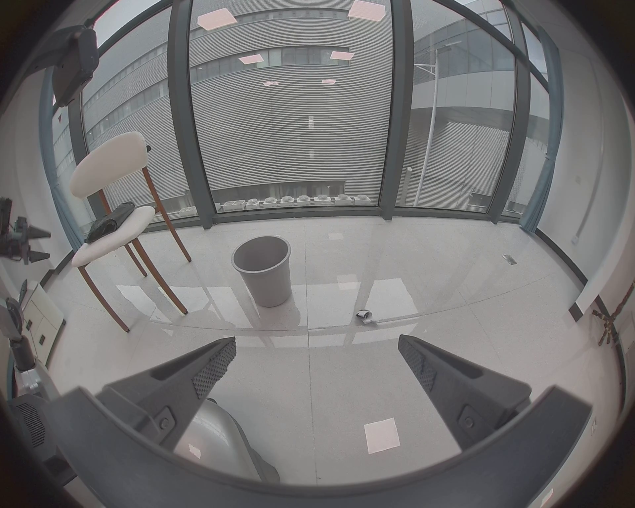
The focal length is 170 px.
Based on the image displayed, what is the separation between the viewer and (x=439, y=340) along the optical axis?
551mm

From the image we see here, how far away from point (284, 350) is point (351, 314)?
0.299 metres

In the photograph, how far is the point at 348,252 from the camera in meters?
0.992

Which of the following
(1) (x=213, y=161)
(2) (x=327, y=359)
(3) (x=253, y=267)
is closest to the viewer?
(2) (x=327, y=359)

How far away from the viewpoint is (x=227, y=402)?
0.402m

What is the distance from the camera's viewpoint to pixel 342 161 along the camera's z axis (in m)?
1.167

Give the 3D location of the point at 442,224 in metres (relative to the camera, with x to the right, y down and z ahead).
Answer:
(1.107, -0.282, 1.290)

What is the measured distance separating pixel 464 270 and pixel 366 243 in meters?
0.643

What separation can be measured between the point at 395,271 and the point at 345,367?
56.0 centimetres

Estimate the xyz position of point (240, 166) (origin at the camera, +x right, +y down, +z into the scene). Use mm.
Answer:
(-572, -672, 1132)

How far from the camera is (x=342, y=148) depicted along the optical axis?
1.105 metres

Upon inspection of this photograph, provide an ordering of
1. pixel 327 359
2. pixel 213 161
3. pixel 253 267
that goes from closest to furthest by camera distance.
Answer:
pixel 327 359, pixel 253 267, pixel 213 161

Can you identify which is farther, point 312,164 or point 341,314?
point 312,164

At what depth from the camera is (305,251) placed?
996 mm

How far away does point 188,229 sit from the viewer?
1.261m

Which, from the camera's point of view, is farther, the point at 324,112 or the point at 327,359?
the point at 324,112

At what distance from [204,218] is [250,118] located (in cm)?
81.5

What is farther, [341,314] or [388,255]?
[388,255]

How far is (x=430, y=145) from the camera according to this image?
104.5 centimetres

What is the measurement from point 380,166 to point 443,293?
1003 millimetres

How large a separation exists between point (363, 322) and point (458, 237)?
113.5 centimetres

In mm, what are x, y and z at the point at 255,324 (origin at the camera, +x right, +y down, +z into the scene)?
(-247, 274, 638)

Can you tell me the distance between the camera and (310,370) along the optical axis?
50.5 cm
